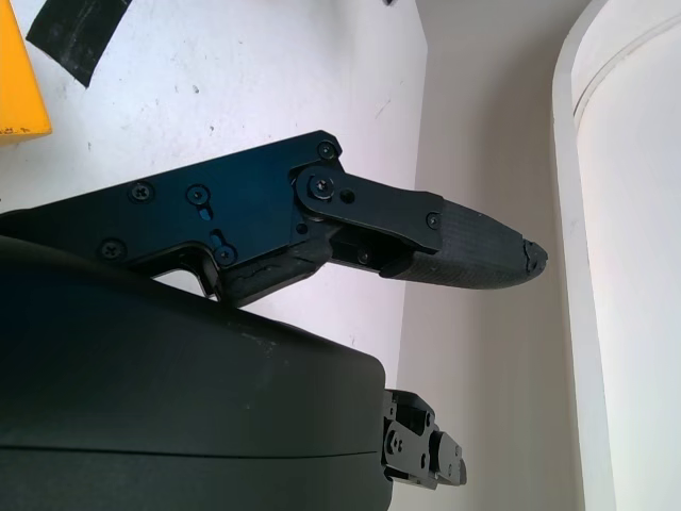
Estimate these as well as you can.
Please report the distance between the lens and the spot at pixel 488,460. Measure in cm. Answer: Approximately 61.9 cm.
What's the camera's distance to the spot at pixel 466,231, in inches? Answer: 3.8 in, roughly.
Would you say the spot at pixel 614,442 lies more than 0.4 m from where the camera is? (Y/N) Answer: Y
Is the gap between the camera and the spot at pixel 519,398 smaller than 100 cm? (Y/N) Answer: Y
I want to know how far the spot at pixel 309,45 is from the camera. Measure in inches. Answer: 15.8 in.
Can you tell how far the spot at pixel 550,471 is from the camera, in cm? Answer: Close to 59.2 cm.
